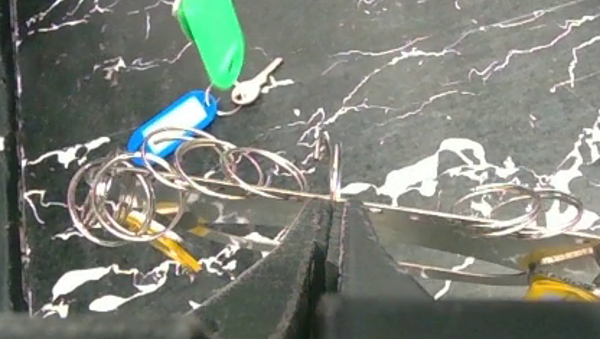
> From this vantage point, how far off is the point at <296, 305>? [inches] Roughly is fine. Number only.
3
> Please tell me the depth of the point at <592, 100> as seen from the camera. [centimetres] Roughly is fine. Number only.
28
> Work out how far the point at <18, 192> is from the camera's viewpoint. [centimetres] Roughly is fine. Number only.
32
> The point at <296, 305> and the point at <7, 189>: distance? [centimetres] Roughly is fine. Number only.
28
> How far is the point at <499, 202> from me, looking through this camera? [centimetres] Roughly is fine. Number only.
27
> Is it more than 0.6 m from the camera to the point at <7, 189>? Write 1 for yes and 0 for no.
0
